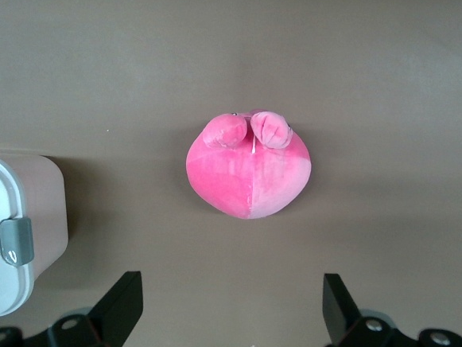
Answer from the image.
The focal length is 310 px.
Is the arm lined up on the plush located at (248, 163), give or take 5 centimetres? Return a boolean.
true

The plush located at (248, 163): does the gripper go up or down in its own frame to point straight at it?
For pointing at the plush located at (248, 163), the required vertical shift in gripper coordinates is up.

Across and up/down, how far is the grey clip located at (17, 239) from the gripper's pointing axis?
It's 12.1 inches to the left and 2.4 inches down.

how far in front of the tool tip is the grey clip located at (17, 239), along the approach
Approximately 9.5 inches.

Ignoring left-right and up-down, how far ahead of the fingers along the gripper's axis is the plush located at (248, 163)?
The plush located at (248, 163): 9.8 inches.

